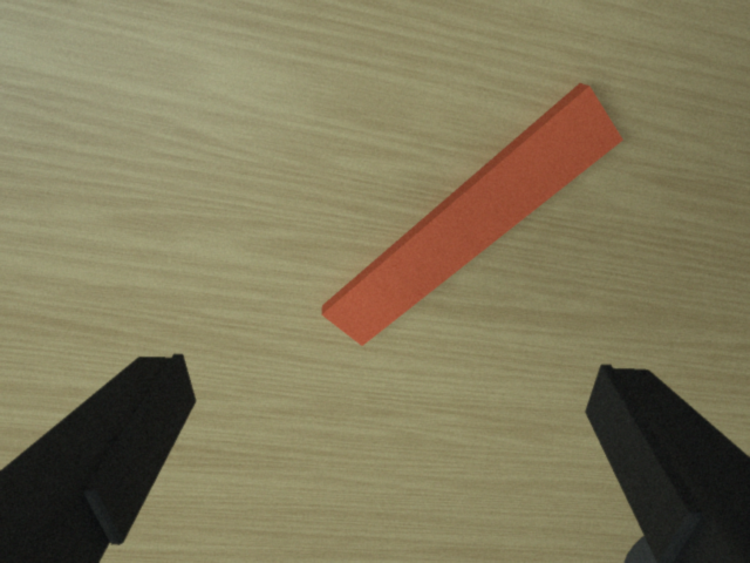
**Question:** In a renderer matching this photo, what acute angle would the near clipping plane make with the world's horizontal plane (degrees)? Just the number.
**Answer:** 32

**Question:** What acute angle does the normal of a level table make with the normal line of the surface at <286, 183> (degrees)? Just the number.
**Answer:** 0

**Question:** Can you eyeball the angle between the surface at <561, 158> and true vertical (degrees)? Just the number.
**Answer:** 90

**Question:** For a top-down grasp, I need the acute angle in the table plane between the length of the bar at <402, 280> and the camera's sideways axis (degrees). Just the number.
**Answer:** 43

